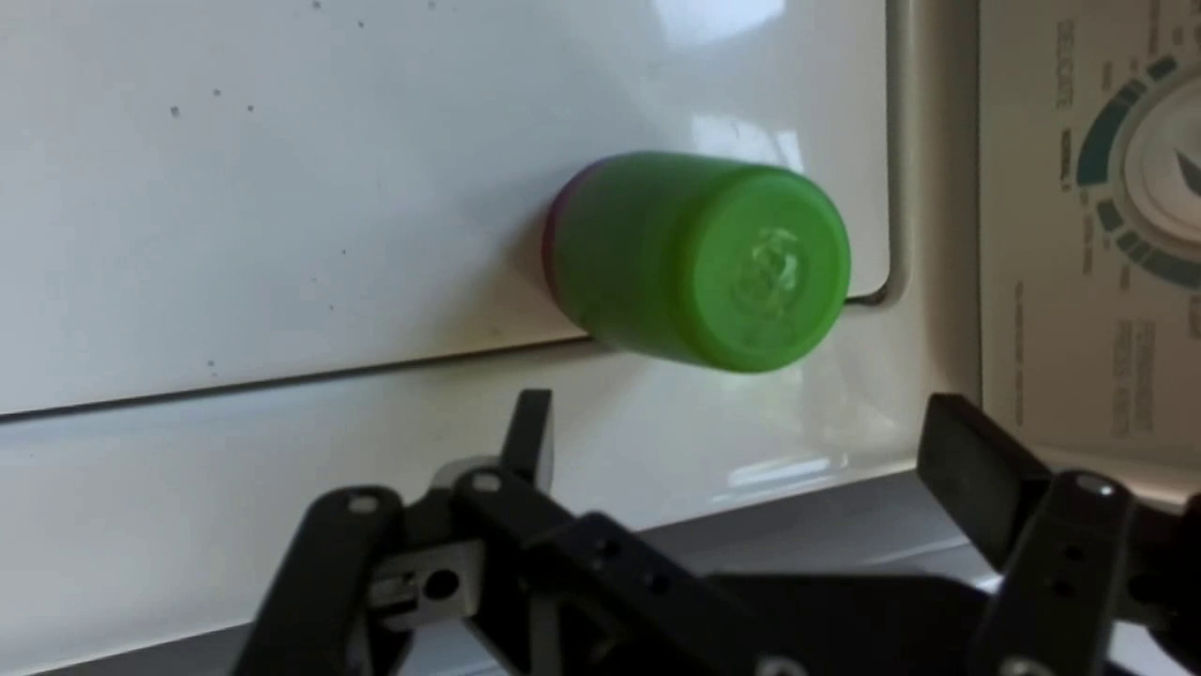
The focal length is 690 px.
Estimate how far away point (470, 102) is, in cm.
24.7
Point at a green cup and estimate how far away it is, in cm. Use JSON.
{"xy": [694, 258], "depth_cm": 17.4}
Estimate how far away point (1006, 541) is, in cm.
12.9
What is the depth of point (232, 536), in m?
0.24
